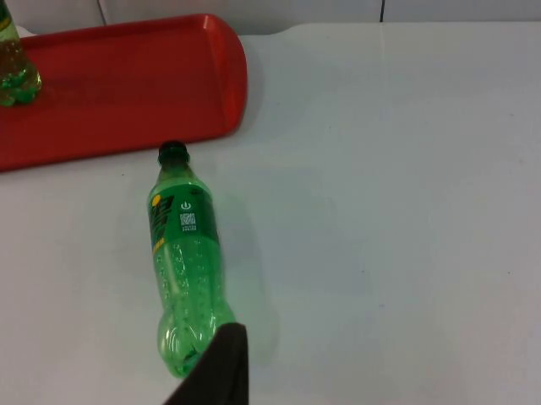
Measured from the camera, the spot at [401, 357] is 411 mm away.
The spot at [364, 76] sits 645 mm from the camera.
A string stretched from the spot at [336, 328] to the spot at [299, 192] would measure 155 mm.
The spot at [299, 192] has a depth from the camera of 527 mm.
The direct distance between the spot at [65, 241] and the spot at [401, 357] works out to 328 mm.
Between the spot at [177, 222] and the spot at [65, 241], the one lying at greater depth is the spot at [65, 241].
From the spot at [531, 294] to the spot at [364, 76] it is 333 mm.
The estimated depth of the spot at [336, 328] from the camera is 429 mm.
